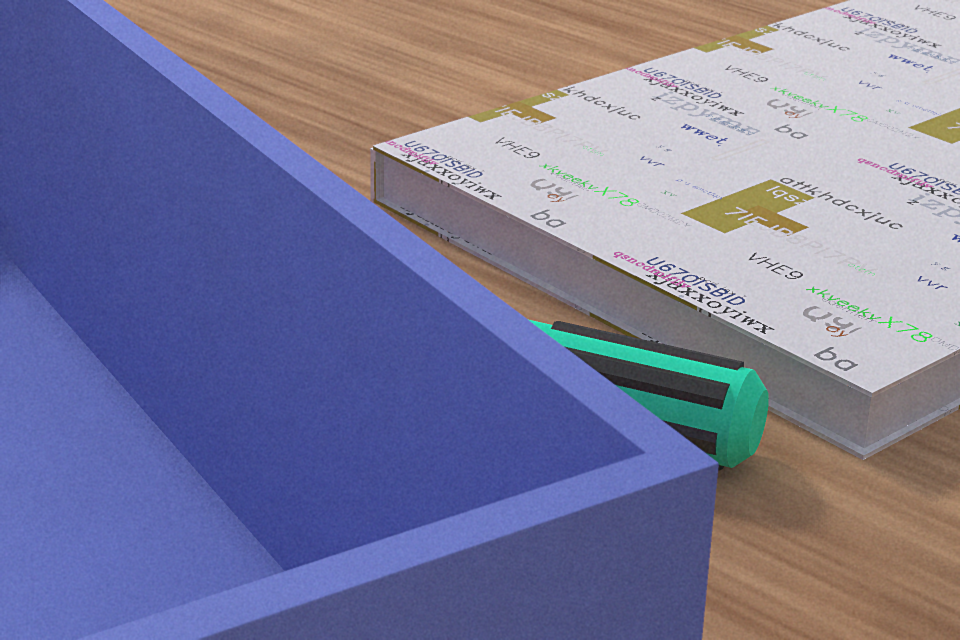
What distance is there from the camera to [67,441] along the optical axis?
0.336 metres

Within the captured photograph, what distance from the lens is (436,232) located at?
1.382 ft

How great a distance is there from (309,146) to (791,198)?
0.409 feet

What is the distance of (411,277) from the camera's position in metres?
0.239

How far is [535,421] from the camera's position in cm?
22.0

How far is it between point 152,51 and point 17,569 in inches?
3.41

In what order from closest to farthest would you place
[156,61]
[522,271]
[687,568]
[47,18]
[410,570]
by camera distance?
1. [410,570]
2. [687,568]
3. [156,61]
4. [47,18]
5. [522,271]

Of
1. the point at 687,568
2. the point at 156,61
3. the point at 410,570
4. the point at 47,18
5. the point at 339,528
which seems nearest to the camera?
the point at 410,570

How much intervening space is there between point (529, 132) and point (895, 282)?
10.3 cm

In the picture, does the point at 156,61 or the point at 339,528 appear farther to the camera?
the point at 156,61

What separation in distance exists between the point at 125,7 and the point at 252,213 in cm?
29.5

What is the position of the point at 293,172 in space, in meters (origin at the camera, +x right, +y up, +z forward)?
(-0.026, 0.021, 0.265)

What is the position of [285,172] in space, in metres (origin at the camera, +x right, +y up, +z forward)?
(-0.027, 0.021, 0.265)

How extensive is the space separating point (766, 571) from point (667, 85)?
186mm

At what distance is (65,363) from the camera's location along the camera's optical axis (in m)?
0.361

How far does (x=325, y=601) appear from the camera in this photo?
0.583ft

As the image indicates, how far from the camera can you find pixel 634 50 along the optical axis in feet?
1.743

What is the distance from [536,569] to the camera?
191 mm

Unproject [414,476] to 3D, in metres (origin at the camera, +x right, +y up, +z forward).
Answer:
(-0.009, -0.021, 0.252)

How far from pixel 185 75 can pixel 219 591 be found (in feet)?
0.268

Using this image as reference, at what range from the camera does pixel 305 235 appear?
0.265 metres

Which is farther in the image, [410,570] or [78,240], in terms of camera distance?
[78,240]
